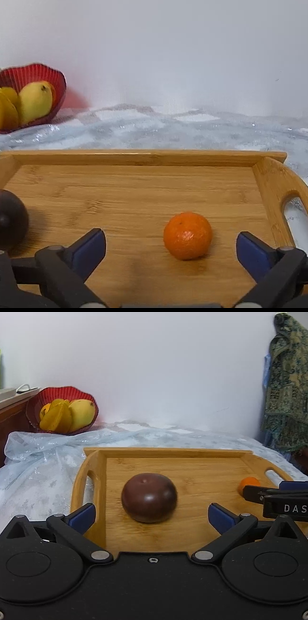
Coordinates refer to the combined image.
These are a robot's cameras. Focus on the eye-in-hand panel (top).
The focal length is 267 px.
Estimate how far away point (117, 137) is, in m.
0.423
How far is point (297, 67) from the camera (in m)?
0.541
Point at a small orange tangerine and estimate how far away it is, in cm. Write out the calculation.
Pixel: (187, 235)
Opposite edges: (163, 239), (213, 232)
Span in pixels = sqrt((213 - 163)^2 + (239 - 232)^2) = 50 px
Physical span ≈ 3.8 cm
Distance = focal length * physical span / span in pixels = 267 * 3.8 / 50 = 20.3 cm
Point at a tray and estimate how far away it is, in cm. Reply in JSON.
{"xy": [139, 158], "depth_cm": 31.2}
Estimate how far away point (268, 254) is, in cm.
10.0
